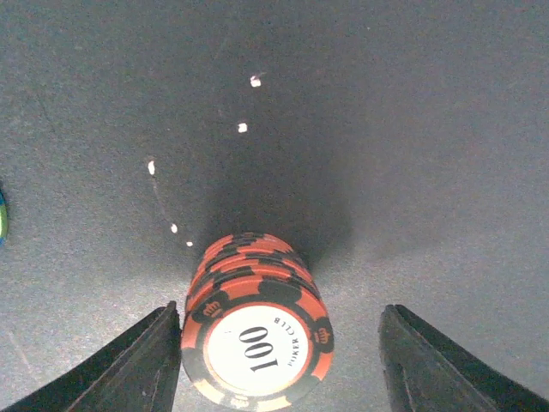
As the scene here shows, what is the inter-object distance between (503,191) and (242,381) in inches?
4.08

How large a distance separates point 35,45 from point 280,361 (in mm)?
109

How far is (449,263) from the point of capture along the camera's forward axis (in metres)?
0.118

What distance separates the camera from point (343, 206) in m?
0.110

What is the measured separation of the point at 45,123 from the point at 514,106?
14.5 centimetres

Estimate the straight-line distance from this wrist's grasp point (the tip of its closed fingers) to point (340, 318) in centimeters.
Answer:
3.4

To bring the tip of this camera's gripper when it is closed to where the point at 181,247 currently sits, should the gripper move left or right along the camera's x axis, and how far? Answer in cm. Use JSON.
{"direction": "left", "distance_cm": 3.2}

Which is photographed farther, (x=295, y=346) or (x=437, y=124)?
(x=437, y=124)

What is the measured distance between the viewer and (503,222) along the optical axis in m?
0.116

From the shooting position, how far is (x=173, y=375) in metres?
0.088

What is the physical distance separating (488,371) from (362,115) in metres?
0.074

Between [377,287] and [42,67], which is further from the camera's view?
[377,287]

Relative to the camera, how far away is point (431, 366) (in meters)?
0.064

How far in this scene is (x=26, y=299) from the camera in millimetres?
110

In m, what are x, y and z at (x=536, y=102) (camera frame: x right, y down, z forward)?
(0.085, -0.034, 0.107)

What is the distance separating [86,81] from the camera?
0.096 metres

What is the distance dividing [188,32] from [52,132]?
5.0 cm

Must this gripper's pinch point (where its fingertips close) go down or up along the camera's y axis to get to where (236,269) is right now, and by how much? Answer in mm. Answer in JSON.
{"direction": "up", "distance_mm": 17}

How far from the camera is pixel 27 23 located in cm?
9.1

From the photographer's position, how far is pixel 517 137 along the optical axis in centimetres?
10.9

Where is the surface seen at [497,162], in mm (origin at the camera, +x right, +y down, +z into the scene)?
(76, -15, 111)

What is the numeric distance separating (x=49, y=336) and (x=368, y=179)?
12.0cm

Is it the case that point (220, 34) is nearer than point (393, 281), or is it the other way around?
point (220, 34)

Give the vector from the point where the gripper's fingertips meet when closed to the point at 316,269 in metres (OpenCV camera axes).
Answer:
(0.013, -0.012, 0.020)

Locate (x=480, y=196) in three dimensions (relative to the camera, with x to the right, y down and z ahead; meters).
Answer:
(0.071, -0.004, 0.113)
